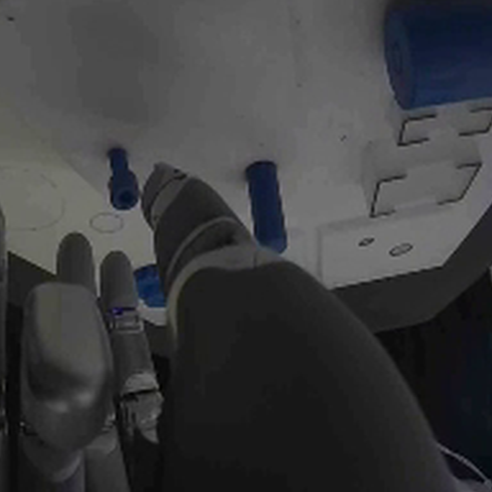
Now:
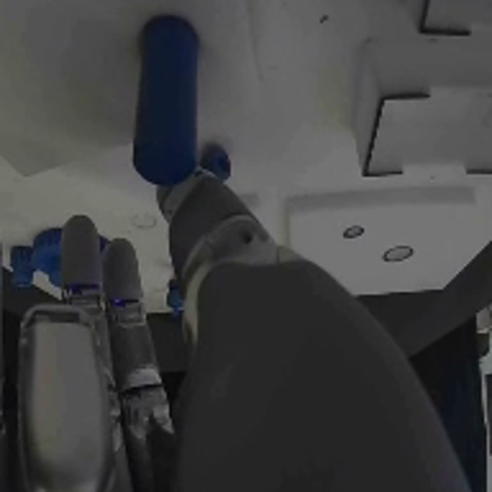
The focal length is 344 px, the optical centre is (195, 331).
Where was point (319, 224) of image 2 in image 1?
[341, 240]
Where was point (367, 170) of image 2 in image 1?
[372, 214]
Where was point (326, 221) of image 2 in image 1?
[347, 238]
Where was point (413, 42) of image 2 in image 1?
[395, 149]
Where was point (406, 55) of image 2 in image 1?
[392, 153]
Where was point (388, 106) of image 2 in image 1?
[382, 185]
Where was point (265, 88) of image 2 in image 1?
[307, 174]
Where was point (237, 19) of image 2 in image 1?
[298, 155]
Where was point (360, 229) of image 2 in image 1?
[371, 239]
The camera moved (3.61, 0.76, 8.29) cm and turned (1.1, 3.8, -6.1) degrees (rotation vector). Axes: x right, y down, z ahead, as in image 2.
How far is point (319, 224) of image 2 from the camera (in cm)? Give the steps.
Same point in image 1: (341, 240)
Lens distortion: too large to triangulate
Estimated depth: about 19.2 cm
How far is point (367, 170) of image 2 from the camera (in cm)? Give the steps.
Same point in image 1: (372, 214)
Lens distortion: too large to triangulate
Estimated depth: about 12.2 cm
